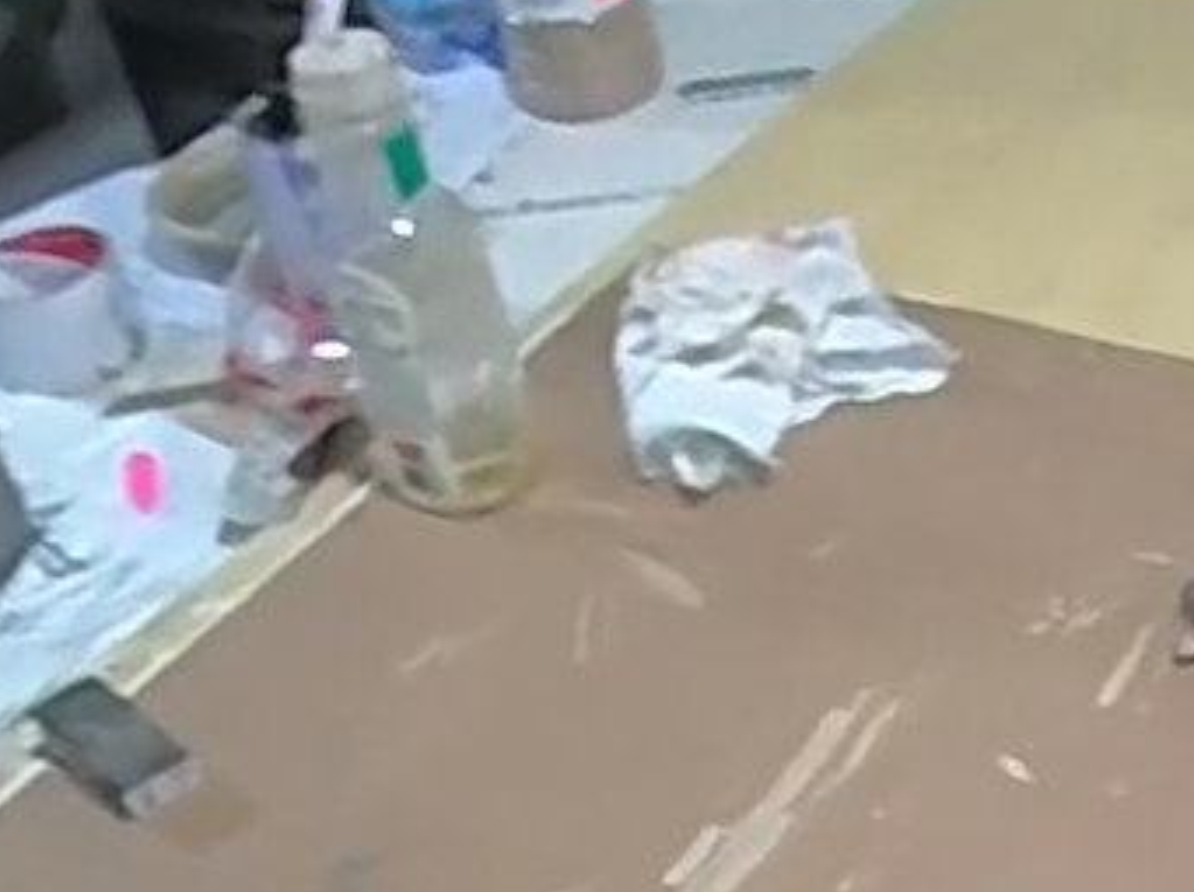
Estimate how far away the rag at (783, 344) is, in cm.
96.8
